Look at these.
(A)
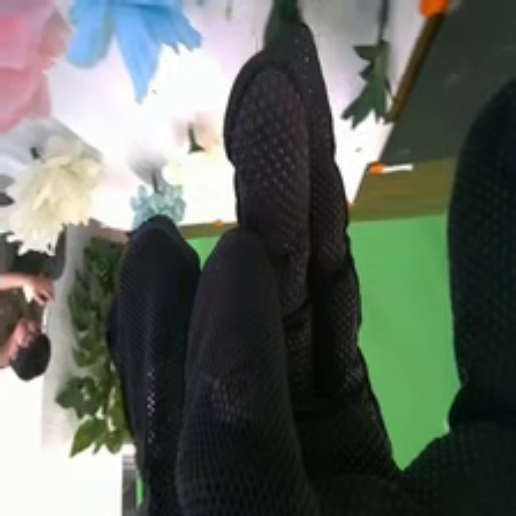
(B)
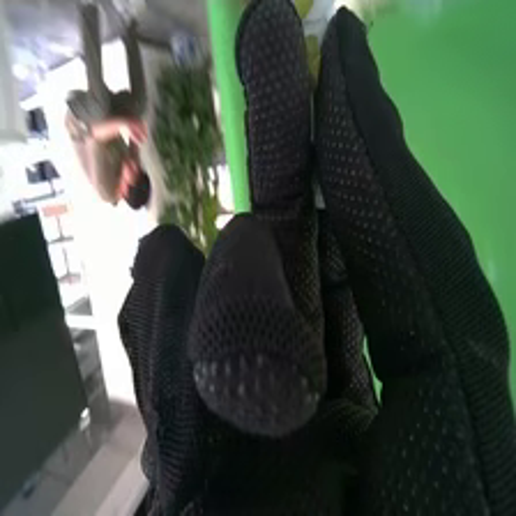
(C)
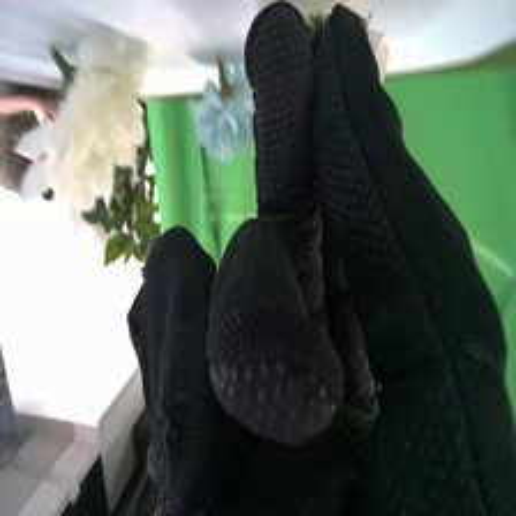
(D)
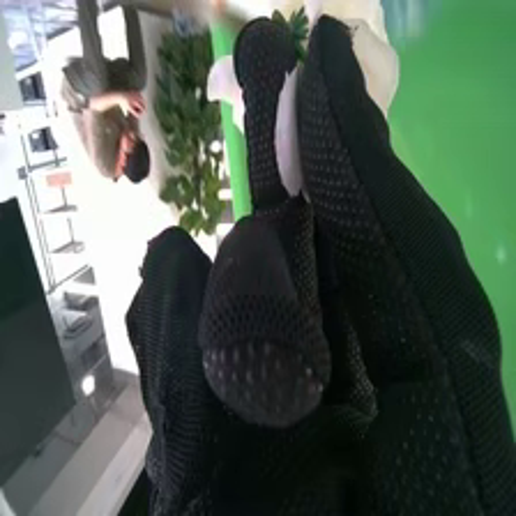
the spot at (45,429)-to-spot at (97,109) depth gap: 1.11 m.
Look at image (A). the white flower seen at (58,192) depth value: 0.17 m.
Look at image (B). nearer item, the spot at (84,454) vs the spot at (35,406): The spot at (35,406).
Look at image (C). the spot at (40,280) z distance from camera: 2.53 m.
